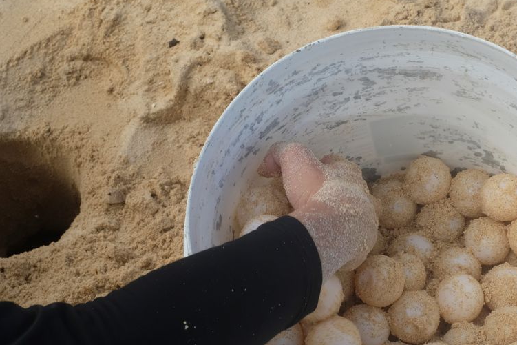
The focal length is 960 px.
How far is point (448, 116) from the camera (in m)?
0.83
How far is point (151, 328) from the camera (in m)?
0.56
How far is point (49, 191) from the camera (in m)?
1.01
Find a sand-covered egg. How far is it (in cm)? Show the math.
Location: (334, 343)
Opposite edges: (305, 343), (361, 342)
Apparent size = √((361 - 305)² + (343 - 342)²) = 56 px
Actual size ≈ 4.3 cm
Depth = focal length × actual size / apparent size = 960 × 4.3 / 56 = 73.7 cm
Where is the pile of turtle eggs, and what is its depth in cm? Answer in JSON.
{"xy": [428, 287], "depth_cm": 83.4}
